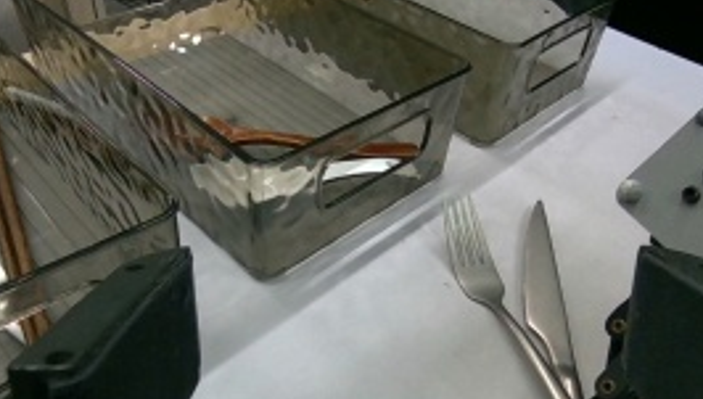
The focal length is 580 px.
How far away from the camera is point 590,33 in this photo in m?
0.43

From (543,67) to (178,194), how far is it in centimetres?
25.4

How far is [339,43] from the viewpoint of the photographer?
0.40m

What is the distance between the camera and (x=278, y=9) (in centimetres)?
43.1

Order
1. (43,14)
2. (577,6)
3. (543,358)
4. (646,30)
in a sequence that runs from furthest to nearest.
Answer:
(646,30), (577,6), (43,14), (543,358)

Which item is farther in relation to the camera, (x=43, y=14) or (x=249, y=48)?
(x=249, y=48)

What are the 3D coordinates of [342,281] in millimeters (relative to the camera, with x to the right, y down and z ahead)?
(-5, 43, 297)

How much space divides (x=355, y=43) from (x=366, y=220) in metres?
0.13

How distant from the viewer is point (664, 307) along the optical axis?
3.16 inches

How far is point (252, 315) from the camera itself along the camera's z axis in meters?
0.28

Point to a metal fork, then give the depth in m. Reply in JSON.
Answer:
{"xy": [474, 268], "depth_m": 0.309}

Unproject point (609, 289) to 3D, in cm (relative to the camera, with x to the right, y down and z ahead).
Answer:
(14.1, 4.9, 30.7)

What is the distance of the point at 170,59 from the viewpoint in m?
0.45

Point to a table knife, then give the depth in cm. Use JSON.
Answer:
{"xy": [545, 278], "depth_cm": 30.4}

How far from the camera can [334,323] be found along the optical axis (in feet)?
0.91

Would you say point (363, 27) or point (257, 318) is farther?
point (363, 27)

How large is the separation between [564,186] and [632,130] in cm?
10.4

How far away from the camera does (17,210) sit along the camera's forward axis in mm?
311

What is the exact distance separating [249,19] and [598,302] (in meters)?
0.33
